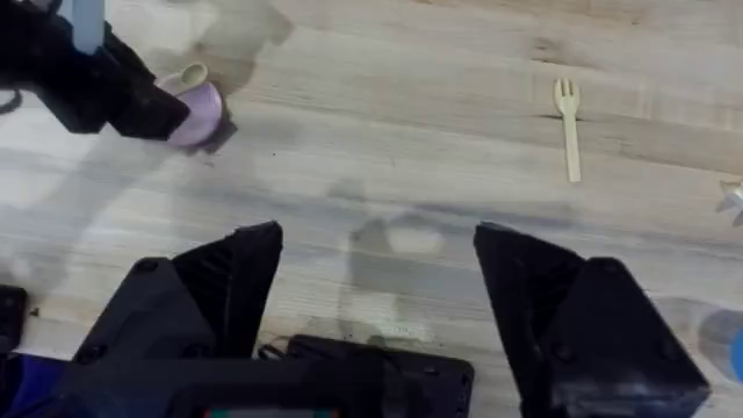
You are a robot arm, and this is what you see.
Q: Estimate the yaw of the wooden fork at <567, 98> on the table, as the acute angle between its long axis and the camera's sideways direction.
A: 89°.
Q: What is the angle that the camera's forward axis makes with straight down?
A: 2°.
